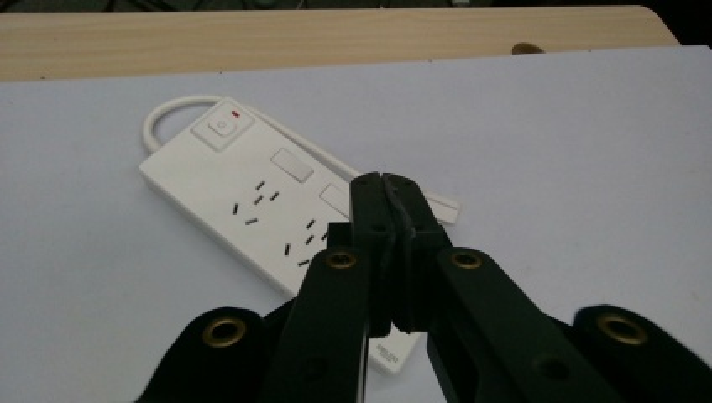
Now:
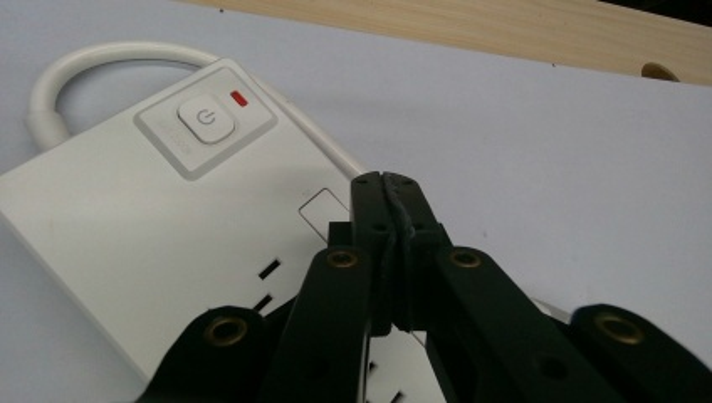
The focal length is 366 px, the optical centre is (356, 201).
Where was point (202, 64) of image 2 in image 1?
[215, 102]
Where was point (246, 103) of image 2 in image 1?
[238, 115]
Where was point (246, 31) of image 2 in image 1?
[235, 80]
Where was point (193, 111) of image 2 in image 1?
[215, 123]
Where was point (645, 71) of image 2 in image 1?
[514, 50]
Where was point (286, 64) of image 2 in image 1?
[259, 94]
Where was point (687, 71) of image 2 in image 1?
[552, 43]
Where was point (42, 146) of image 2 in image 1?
[152, 151]
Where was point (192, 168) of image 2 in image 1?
[219, 148]
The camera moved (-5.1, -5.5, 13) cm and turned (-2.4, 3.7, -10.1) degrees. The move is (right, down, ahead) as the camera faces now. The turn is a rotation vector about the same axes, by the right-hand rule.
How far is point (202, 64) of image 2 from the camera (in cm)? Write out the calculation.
Same point in image 1: (215, 102)
Lens distortion: small
With the camera's turn undone = (215, 102) rotated by (2.4, -3.7, 10.1) degrees = (207, 56)
Disparity in y = 56 − 64 = -8 px, too small to triangulate
Depth ≈ 15.3 cm
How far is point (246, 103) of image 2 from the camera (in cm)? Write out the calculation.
Same point in image 1: (238, 115)
Lens distortion: small
With the camera's turn undone = (238, 115) rotated by (2.4, -3.7, 10.1) degrees = (229, 74)
Disparity in y = 74 − 103 = -29 px
Pixels from centre = 74 − 201 = -127 px
Depth = (focal length × move down − pixels from centre × move ahead) ÷ disparity = (366 × (-5.5) − (-127) × 13) ÷ (-29) = (-2013 − (-1651)) ÷ (-29) = -362 ÷ (-29) = 12.5 cm
